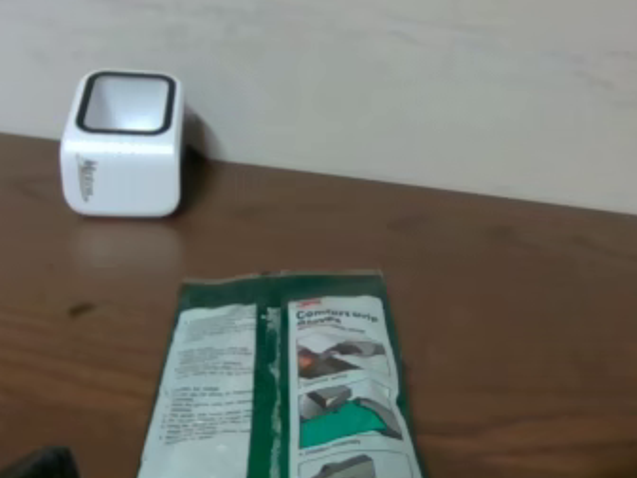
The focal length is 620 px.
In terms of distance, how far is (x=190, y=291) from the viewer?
1.412 feet

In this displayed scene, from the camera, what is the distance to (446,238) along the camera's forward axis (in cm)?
52.6

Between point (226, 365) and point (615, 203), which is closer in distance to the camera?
point (226, 365)

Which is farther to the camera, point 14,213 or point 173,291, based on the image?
point 14,213

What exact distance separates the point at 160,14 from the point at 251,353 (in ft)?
1.21

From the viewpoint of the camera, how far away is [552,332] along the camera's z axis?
0.41 metres

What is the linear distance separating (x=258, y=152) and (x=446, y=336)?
309 mm

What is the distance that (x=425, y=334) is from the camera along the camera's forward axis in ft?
1.32

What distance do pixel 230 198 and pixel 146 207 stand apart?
0.08 meters

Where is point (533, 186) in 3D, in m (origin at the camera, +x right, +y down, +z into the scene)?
(0.216, -0.052, 0.602)

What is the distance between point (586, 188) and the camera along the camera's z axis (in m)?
0.59

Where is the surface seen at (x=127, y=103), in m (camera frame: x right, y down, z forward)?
(-0.156, -0.112, 0.535)

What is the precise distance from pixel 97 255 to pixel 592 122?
0.45 metres

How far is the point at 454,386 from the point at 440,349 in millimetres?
35

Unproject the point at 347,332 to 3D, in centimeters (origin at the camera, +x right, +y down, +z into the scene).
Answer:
(1.8, 5.5, 35.8)

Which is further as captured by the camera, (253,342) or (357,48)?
(357,48)

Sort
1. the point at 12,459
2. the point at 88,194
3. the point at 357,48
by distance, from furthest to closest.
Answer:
the point at 357,48
the point at 88,194
the point at 12,459

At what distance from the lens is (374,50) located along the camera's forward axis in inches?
22.34

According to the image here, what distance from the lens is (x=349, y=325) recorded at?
367 mm

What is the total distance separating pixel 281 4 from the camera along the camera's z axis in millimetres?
563

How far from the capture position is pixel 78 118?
1.684ft

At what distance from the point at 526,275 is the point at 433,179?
0.558 ft

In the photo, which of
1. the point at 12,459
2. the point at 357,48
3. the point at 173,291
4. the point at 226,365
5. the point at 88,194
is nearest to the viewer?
the point at 12,459
